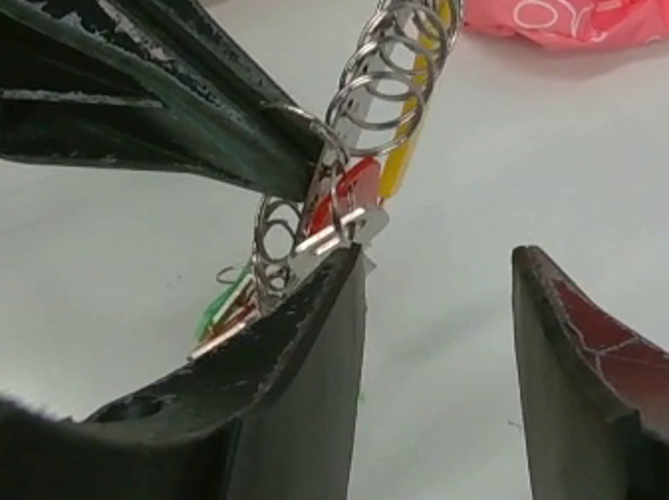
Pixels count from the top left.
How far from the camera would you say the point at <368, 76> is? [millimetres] 163 mm
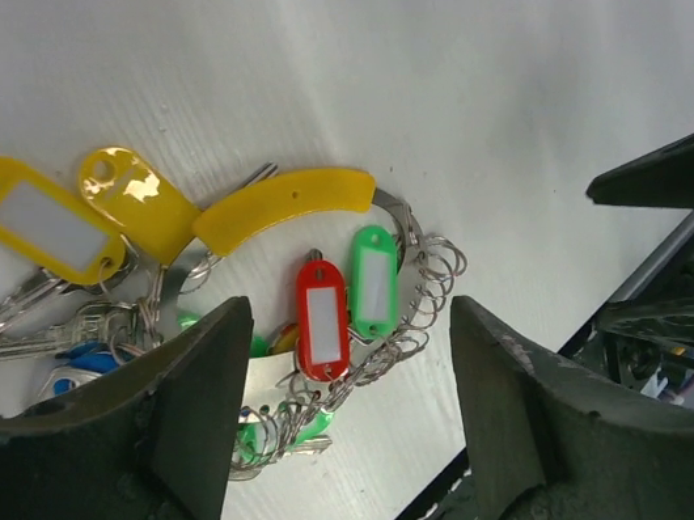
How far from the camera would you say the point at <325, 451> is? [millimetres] 236 mm
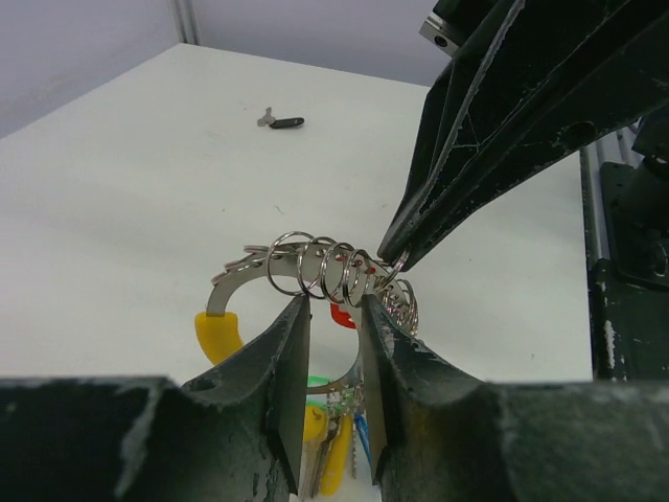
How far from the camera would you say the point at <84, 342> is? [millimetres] 313 mm
